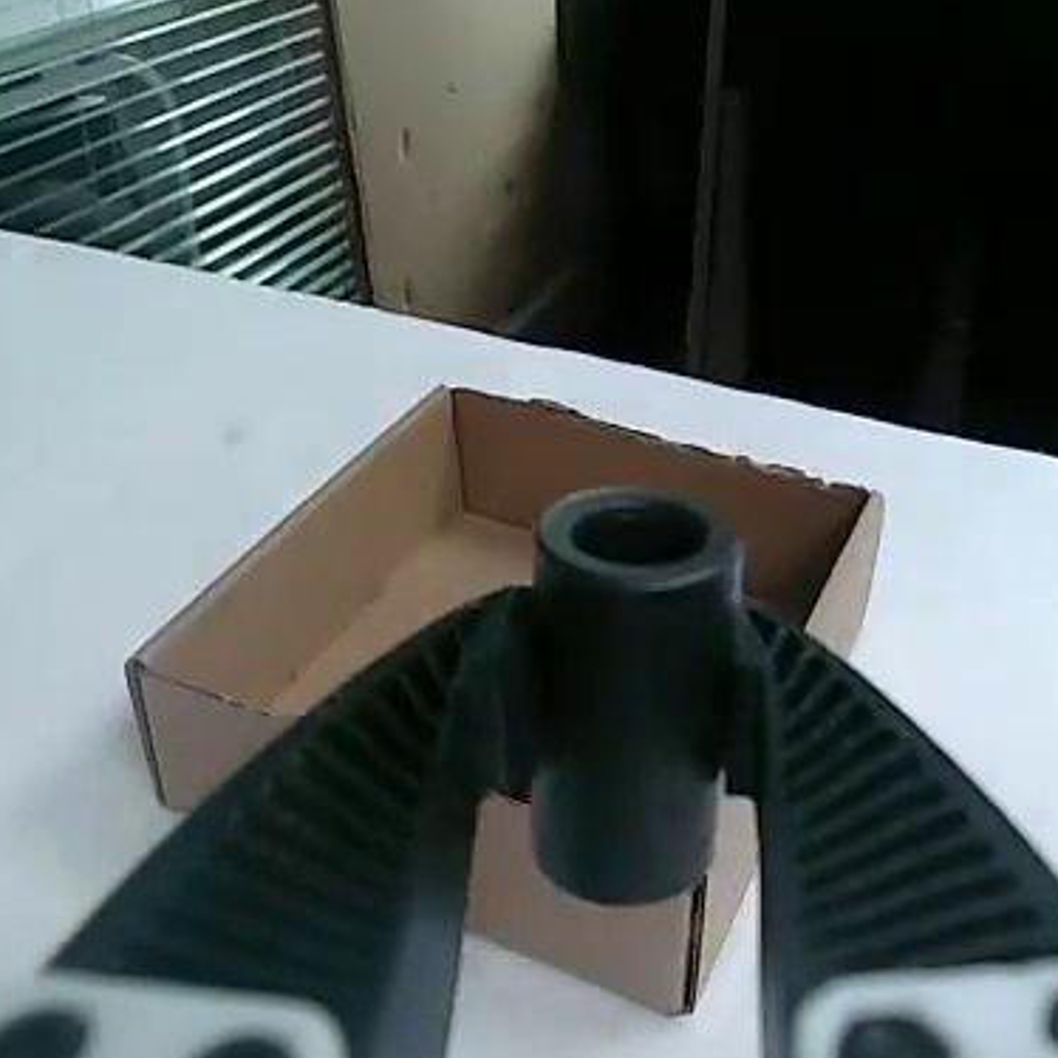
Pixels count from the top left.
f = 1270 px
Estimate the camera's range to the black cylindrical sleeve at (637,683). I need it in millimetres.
Estimated at 121 mm.
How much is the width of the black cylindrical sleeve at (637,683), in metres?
Approximately 0.020 m.
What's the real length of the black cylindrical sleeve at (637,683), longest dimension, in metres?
I'd say 0.043 m.
